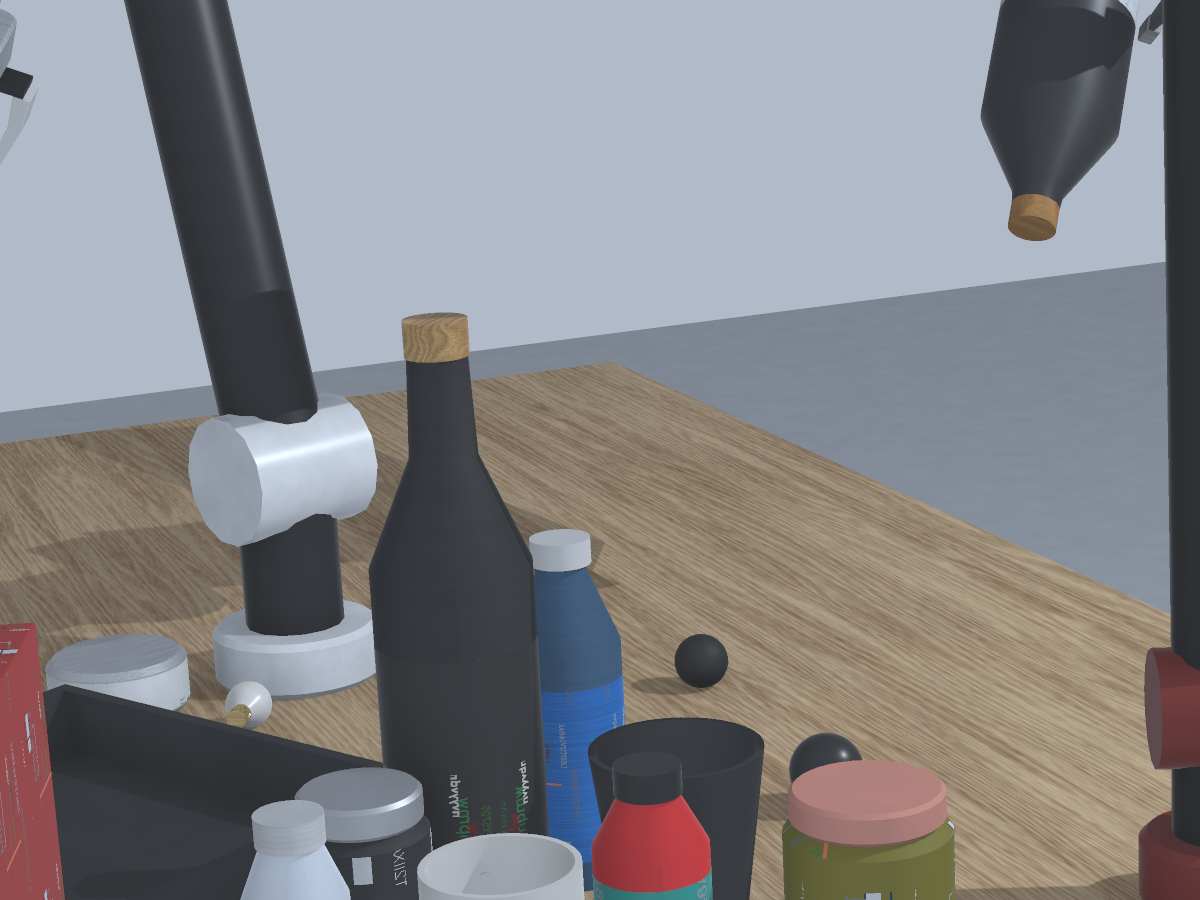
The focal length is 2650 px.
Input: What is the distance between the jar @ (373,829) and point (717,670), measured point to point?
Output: Around 0.46 m.
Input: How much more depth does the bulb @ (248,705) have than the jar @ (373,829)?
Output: Around 0.40 m.
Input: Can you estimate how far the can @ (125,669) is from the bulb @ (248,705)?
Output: Around 0.08 m.
